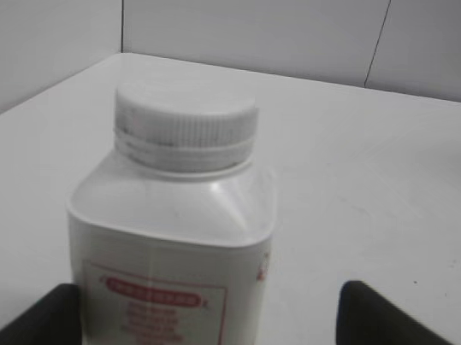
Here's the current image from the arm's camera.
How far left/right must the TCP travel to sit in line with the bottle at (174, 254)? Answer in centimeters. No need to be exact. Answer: 1 centimetre to the left.
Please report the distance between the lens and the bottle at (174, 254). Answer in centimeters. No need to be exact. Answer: 10 centimetres.
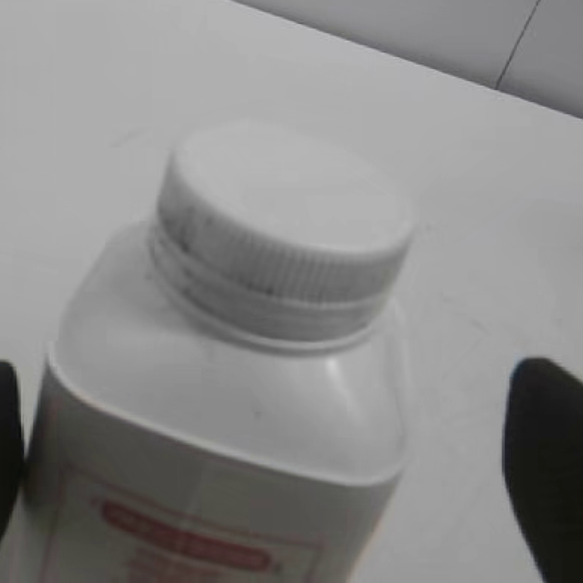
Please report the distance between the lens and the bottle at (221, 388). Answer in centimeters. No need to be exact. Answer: 10 centimetres.
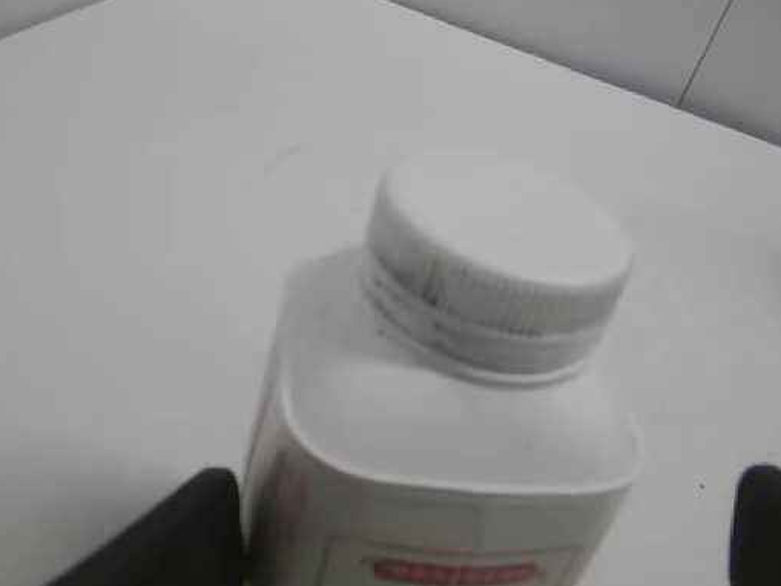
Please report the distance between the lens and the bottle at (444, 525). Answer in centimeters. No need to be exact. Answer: 9 centimetres.
